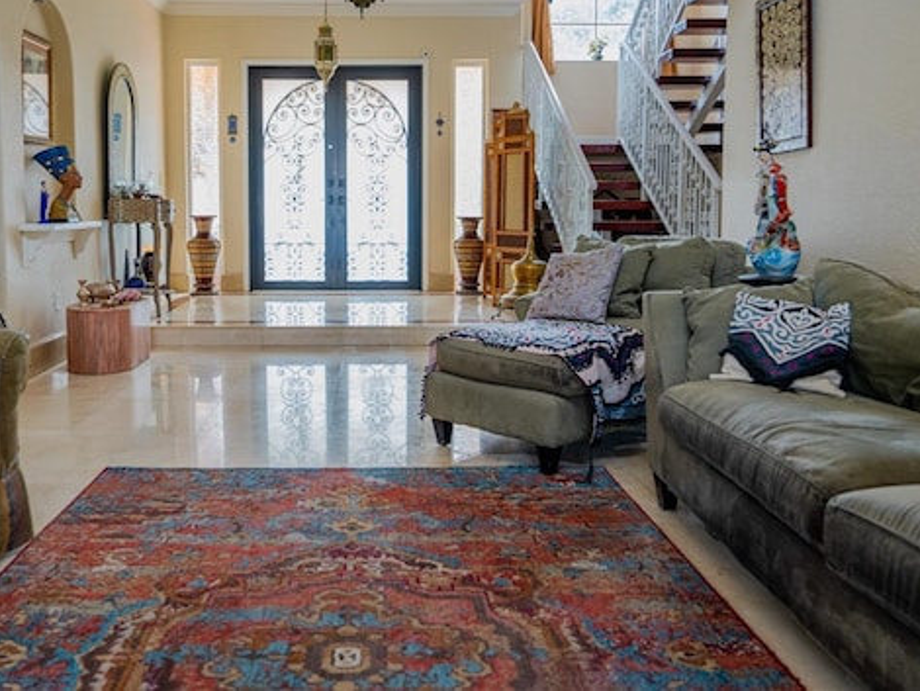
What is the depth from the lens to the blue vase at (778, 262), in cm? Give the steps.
Edges: (749, 260), (799, 262)
Real size across the line of sight ≈ 20.4 cm
Size in the image = √((799 − 749)² + (262 − 260)²) = 50 px
Focal length ≈ 820 px
Distance = focal length × real size ÷ size in the image = 820 × 20.4 ÷ 50 = 334.6 cm
